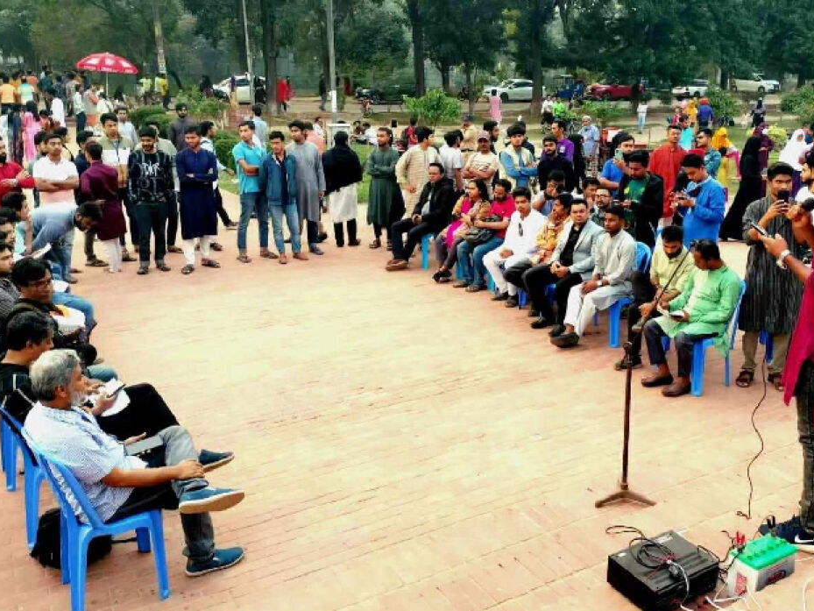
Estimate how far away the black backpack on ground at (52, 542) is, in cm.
410.5
